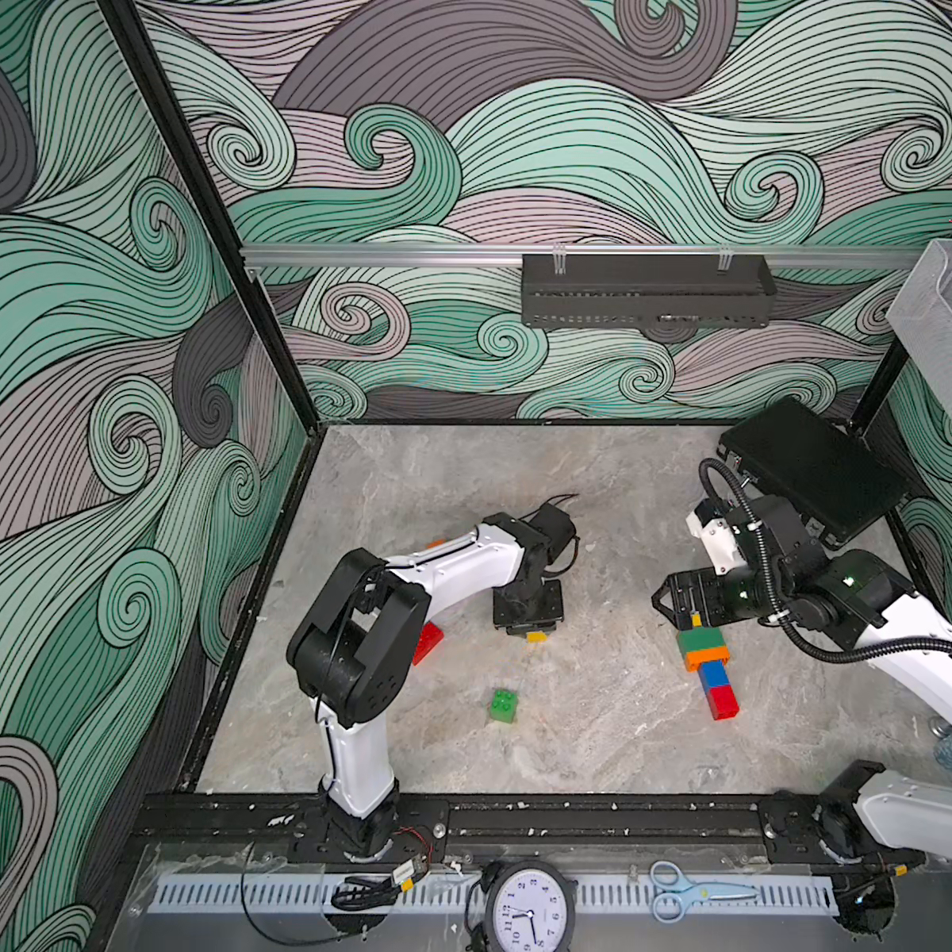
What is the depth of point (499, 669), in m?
0.895
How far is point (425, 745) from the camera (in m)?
0.823
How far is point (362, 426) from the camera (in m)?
1.249
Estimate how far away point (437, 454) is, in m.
1.193
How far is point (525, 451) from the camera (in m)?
1.198
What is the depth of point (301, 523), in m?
1.077
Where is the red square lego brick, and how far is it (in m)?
(723, 706), 0.833 m
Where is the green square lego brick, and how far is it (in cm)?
(504, 702), 82.4 cm
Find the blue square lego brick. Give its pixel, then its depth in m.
(712, 673), 0.873 m
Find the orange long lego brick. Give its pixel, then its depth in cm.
(692, 660), 88.2 cm
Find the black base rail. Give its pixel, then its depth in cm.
(683, 827), 76.1 cm
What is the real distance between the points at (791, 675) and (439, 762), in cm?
54.1
